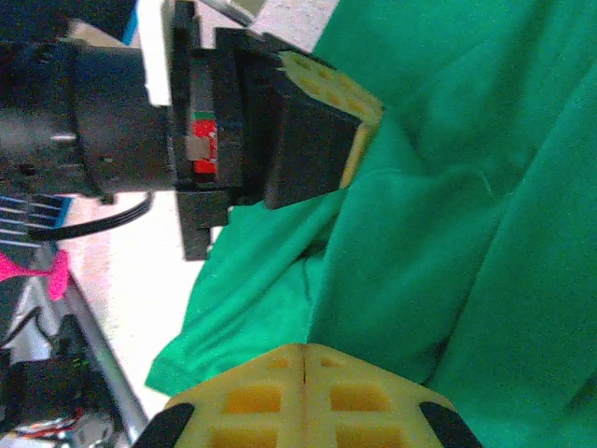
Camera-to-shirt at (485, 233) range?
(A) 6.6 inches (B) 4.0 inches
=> A
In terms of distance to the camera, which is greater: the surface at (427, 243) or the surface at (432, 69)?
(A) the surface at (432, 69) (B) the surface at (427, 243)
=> A
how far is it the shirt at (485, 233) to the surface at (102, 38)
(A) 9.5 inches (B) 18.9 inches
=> B
